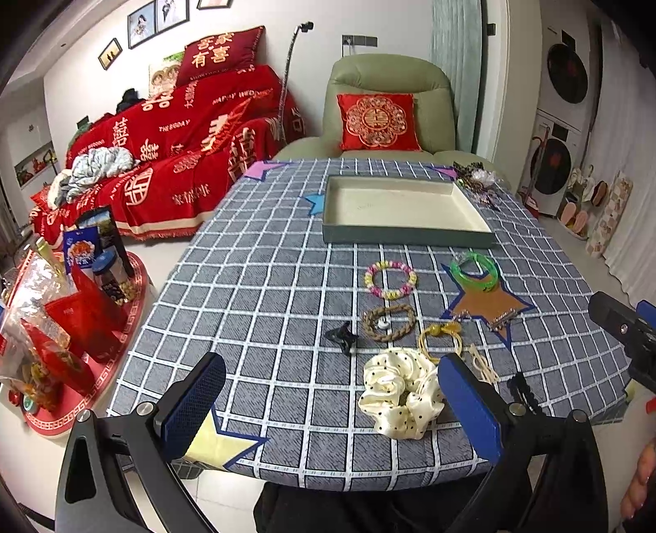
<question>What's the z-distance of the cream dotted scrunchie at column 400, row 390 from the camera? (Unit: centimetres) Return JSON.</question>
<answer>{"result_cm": 18.7}</answer>
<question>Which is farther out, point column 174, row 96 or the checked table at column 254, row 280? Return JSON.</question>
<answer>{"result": "point column 174, row 96"}</answer>
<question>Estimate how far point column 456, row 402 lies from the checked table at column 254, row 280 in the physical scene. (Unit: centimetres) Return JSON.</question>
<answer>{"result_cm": 30.4}</answer>
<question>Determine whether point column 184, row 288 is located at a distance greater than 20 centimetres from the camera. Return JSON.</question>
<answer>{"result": true}</answer>
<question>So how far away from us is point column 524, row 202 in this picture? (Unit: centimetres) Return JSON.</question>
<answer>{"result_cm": 138.1}</answer>
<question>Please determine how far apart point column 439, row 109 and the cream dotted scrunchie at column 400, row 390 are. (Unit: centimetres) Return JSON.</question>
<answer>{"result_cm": 154.3}</answer>
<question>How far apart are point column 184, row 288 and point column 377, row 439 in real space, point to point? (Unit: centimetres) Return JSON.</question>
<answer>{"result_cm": 31.7}</answer>
